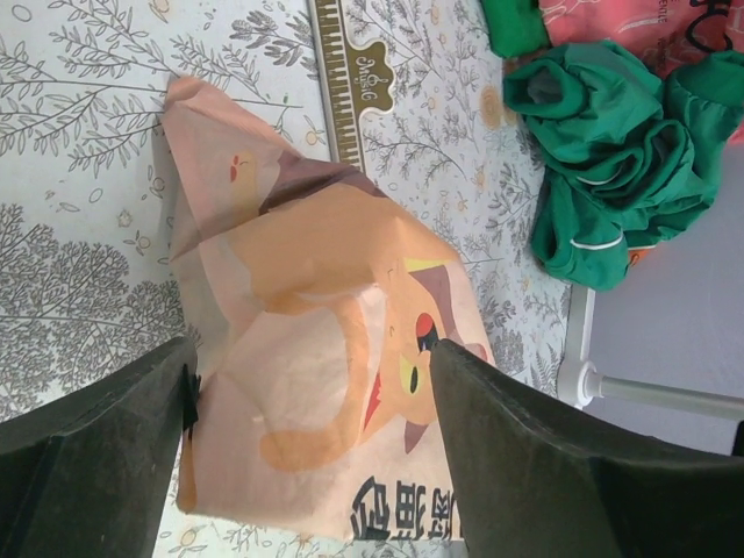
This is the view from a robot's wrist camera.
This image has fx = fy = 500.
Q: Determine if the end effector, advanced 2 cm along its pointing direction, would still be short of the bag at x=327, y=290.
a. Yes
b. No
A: a
